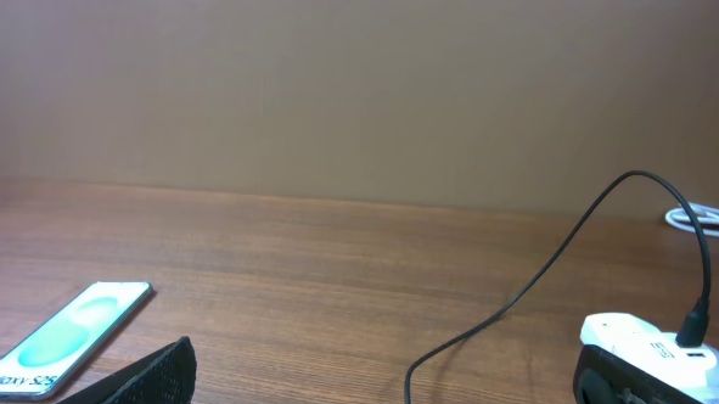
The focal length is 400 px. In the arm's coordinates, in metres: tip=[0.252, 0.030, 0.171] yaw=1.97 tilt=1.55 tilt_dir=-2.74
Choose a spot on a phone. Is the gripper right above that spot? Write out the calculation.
Phone: at (39, 365)
Going straight down, the gripper lands: below the picture
Error right in the picture ≈ -0.282 m
Error up in the picture ≈ 0.162 m
Picture right, in the arm's axes = (cos(yaw), sin(yaw)) = (cos(1.97), sin(1.97)) = (-0.389, 0.921)
Picture up, in the arm's axes = (-sin(yaw), cos(yaw)) = (-0.921, -0.389)
Move = error right × picture right + error up × picture up = -0.282 × (-0.389, 0.921) + 0.162 × (-0.921, -0.389) = (-0.040, -0.323) m
New position = tip + move = (0.252, 0.030) + (-0.040, -0.323) = (0.212, -0.293) m
Distance to move = √((-0.040)² + (-0.323)²) = 0.325 m
Lined up (within 0.02 m)? 0.325 ≥ 0.02, so no
